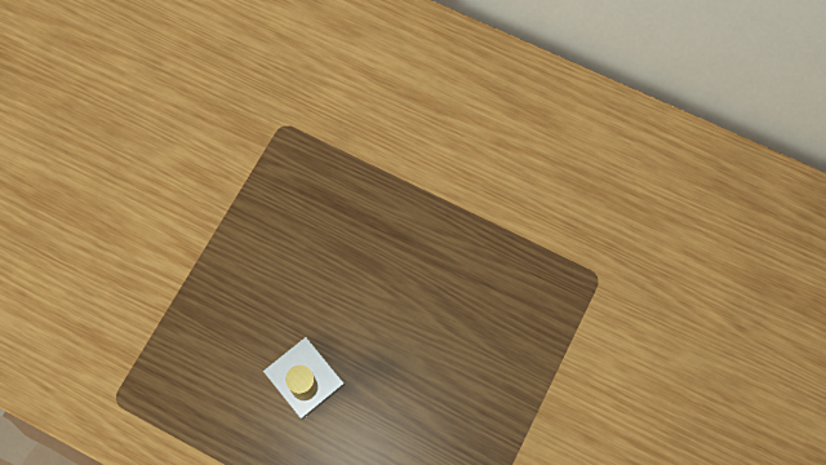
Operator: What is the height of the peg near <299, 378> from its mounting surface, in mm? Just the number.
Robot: 48
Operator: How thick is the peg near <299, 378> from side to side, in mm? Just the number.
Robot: 30
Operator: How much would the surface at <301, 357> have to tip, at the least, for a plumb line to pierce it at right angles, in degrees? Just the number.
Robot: 0
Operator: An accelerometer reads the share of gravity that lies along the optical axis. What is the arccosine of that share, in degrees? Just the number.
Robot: 19
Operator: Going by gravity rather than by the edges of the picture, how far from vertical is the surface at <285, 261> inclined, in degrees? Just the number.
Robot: 90
